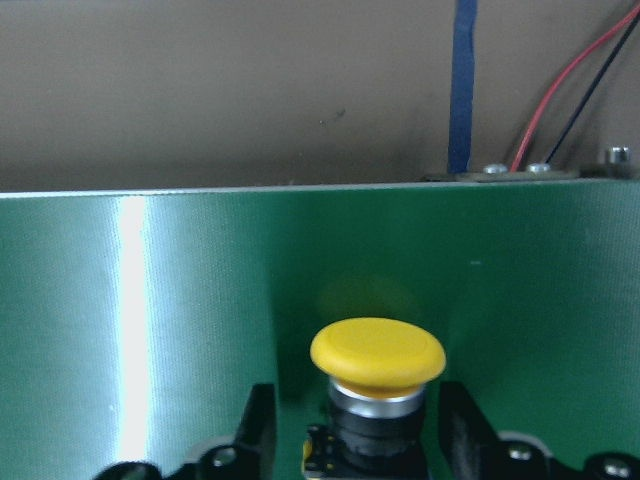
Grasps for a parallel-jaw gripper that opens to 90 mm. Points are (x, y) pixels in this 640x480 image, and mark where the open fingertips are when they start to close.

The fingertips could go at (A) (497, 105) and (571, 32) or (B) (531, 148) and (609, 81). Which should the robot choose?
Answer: B

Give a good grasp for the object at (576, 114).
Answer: [[540, 102], [594, 125]]

